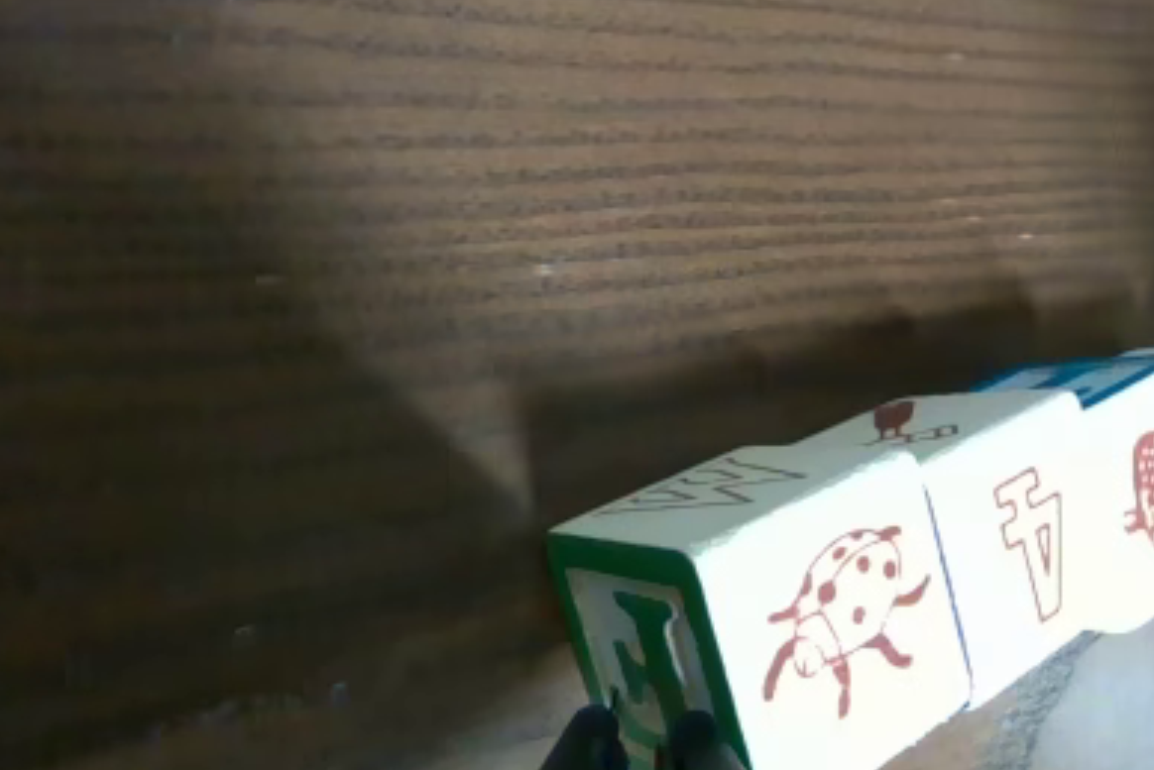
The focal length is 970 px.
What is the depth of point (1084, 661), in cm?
16.5
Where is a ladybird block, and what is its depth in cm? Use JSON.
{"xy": [750, 584], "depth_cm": 8.9}
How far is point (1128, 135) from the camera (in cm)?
17.8
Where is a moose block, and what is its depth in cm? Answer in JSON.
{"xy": [988, 441], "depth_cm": 10.6}
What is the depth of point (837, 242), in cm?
13.6
